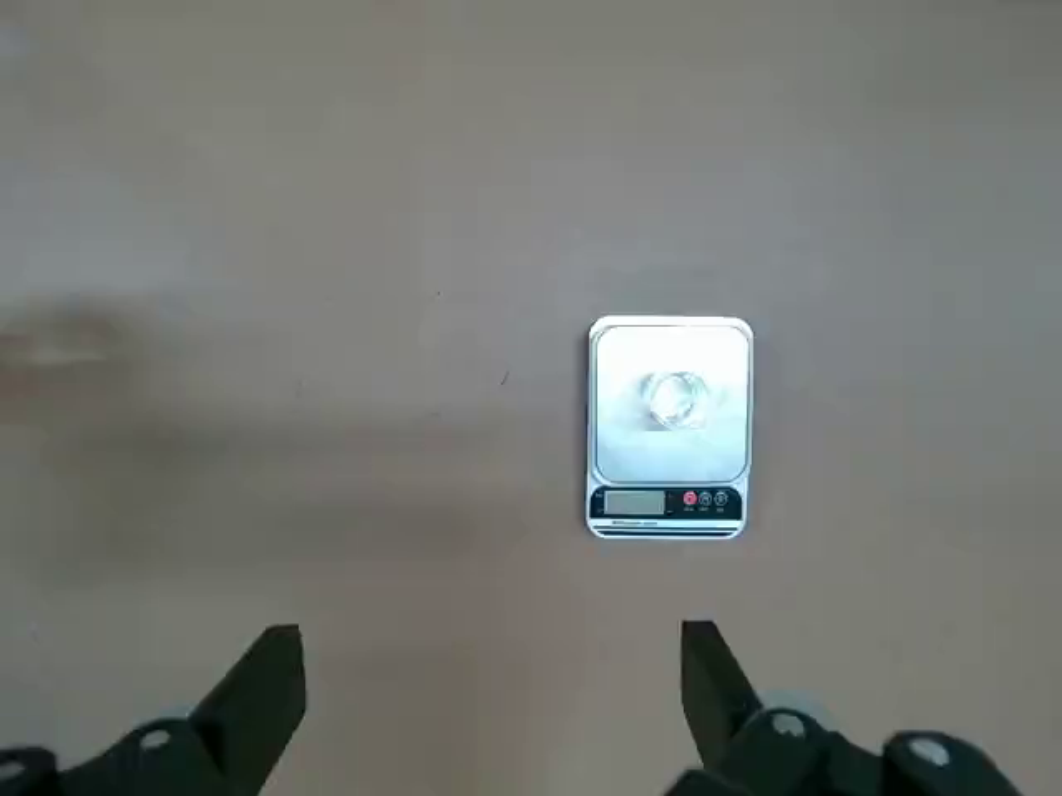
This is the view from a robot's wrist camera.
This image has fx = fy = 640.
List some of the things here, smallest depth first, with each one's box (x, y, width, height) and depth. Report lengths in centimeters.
1. white digital scale: [586, 315, 167, 224]; 56.3 cm
2. clear glass cup: [641, 371, 71, 59]; 56.3 cm

